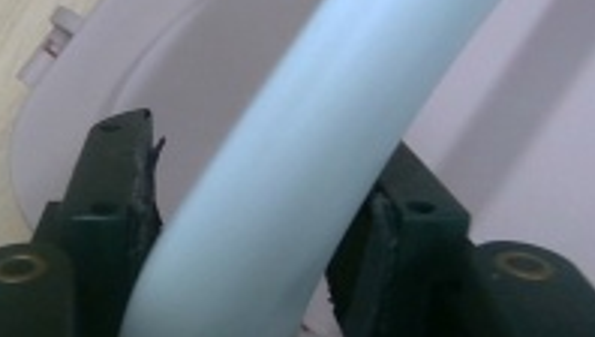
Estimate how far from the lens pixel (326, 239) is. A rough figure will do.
Approximately 0.09 metres.

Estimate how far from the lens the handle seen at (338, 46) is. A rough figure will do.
Approximately 0.09 metres.

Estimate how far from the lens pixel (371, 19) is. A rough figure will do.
Approximately 0.09 metres.

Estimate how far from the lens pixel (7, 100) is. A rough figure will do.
Approximately 0.27 metres.

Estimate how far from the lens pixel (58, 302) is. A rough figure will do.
Approximately 0.07 metres.

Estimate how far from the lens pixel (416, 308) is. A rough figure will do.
Approximately 0.09 metres.

